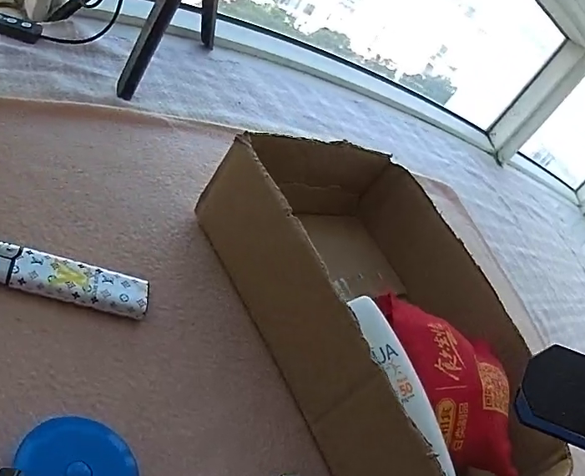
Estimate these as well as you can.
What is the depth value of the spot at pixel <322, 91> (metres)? 0.653 metres
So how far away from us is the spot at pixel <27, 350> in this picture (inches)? 7.7 inches
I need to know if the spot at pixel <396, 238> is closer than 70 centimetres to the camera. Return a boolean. True
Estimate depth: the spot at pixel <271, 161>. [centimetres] 32.7 centimetres
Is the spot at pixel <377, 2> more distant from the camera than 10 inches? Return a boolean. True
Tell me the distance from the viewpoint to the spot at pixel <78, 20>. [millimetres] 436 millimetres
